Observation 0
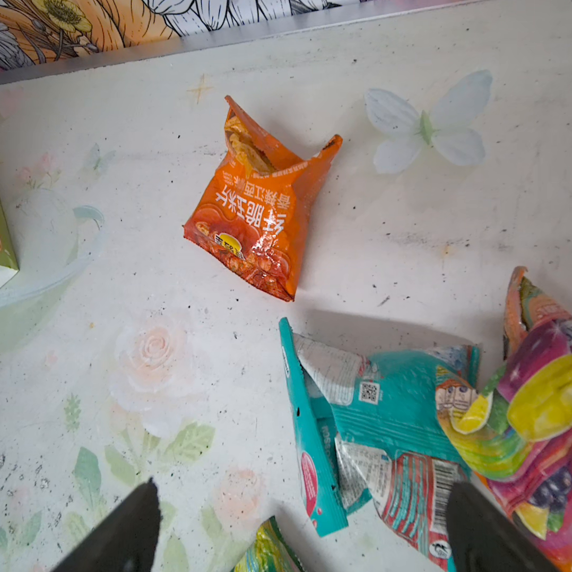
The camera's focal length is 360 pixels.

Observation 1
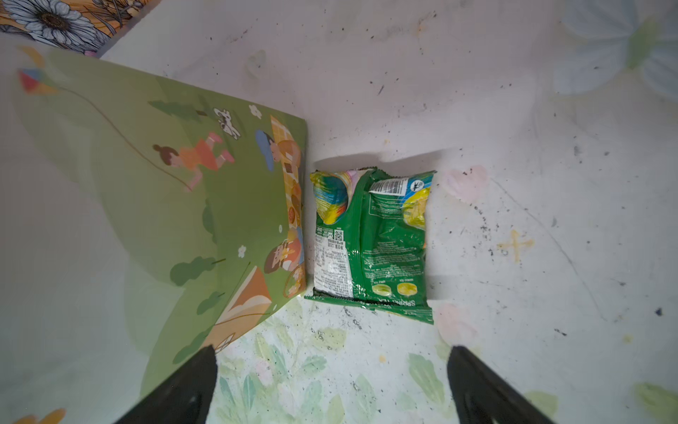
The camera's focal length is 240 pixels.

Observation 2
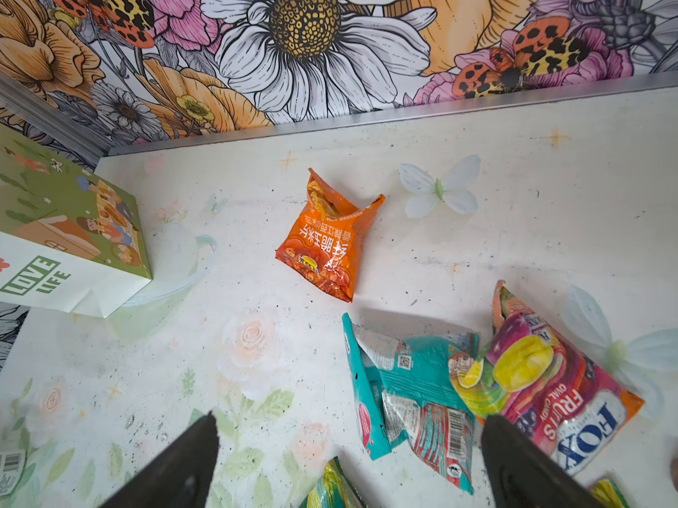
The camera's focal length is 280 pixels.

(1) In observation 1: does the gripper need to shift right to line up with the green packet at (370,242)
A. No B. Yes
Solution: B
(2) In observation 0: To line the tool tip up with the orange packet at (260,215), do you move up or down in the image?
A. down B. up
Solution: B
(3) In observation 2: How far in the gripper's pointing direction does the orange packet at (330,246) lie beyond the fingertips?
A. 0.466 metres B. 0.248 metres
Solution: B
